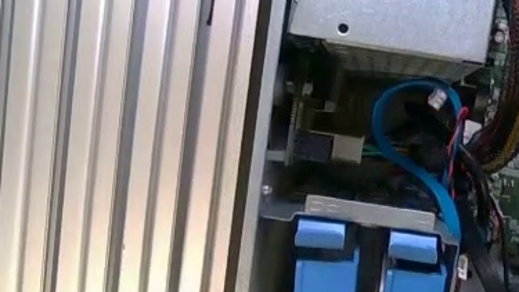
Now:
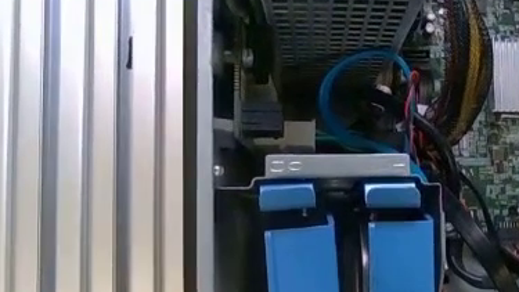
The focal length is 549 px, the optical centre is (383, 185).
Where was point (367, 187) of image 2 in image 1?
[393, 235]
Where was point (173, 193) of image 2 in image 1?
[233, 151]
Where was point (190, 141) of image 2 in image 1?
[242, 181]
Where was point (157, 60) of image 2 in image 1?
[234, 22]
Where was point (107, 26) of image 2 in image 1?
out of view
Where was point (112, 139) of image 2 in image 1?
[185, 92]
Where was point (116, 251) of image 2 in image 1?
[178, 195]
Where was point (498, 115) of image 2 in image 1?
out of view
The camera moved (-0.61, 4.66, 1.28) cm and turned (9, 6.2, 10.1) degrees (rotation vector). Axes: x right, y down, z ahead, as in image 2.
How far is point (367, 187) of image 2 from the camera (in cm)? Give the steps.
In image 1: (393, 235)
Lens distortion: small
Without the rotation = (393, 235) rotated by (-9, -6.2, -10.1) degrees = (350, 327)
Disparity in y = 327 − 187 = 140 px
Pixels from centre = 327 − 185 = 142 px
Depth = (focal length × move down − pixels from centre × move ahead) / disparity = (549 × 4.66 − 142 × 1.28) / 140 = (2558.34 − 181.76) / 140 = 2376.58 / 140 = 17.0 cm
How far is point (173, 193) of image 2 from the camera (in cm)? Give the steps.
In image 1: (233, 151)
Lens distortion: small
Without the rotation = (233, 151) rotated by (-9, -6.2, -10.1) degrees = (170, 271)
Disparity in y = 271 − 193 = 78 px
Pixels from centre = 271 − 185 = 86 px
Depth = (focal length × move down − pixels from centre × move ahead) / disparity = (549 × 4.66 − 86 × 1.28) / 78 = (2558.34 − 110.08) / 78 = 2448.26 / 78 = 31.4 cm
